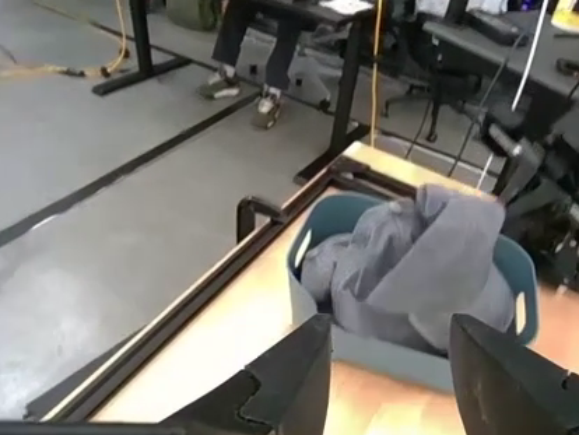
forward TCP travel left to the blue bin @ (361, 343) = 0.33 m
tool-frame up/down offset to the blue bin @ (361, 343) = down: 0.20 m
